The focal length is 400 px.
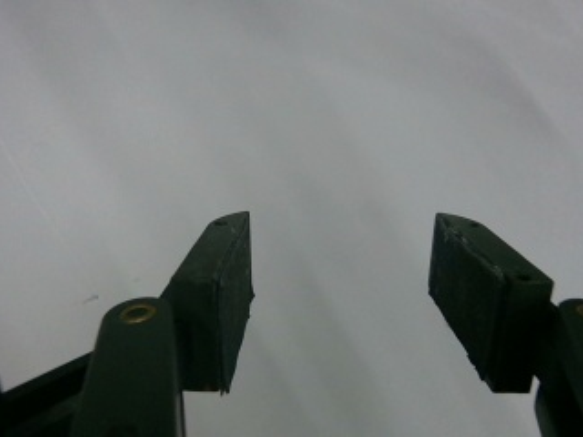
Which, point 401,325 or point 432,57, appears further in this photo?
point 432,57

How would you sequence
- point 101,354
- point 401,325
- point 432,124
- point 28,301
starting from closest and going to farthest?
point 101,354, point 28,301, point 401,325, point 432,124

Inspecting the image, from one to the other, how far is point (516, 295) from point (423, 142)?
0.549 feet

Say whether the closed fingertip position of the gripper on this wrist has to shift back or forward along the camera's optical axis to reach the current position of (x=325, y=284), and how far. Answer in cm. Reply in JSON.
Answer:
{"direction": "forward", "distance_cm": 7.5}

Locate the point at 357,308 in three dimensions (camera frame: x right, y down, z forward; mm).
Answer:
(32, 43, 187)

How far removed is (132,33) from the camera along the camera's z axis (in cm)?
20.1

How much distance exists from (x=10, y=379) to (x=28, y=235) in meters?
0.056

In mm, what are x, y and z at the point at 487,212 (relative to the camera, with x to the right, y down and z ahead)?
(111, -4, 219)

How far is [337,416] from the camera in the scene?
6.83 inches

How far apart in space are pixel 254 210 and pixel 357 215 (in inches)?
2.07

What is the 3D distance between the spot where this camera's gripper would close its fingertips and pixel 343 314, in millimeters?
83

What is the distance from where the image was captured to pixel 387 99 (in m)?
0.225

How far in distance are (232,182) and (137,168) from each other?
4.3 centimetres

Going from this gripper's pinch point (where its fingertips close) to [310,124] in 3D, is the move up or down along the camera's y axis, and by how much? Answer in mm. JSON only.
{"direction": "up", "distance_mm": 56}

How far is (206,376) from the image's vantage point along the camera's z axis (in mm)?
75

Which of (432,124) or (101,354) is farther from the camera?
(432,124)

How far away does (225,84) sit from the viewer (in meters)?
0.204

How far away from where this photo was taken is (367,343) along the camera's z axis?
18.4cm

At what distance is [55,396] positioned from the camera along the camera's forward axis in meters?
0.063

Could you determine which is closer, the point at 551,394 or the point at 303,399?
the point at 551,394

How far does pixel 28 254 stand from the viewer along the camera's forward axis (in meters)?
0.166

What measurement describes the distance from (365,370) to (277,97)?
5.63 inches

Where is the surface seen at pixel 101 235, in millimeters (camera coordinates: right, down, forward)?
(-81, 7, 173)

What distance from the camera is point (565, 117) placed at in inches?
10.02

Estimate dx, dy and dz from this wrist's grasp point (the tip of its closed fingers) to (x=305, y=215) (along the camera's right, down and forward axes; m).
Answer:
(-0.007, -0.008, 0.081)

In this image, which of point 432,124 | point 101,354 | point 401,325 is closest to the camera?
point 101,354
